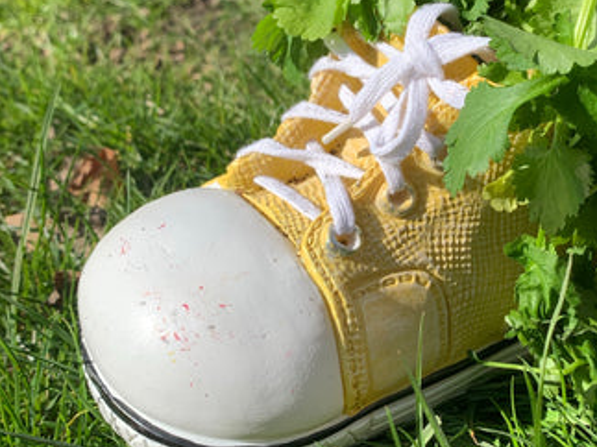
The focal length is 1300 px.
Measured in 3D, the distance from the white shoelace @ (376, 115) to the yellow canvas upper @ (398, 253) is 6.7cm.
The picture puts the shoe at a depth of 50.4cm.
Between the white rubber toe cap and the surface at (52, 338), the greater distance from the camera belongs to the surface at (52, 338).
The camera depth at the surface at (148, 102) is 79.3cm.
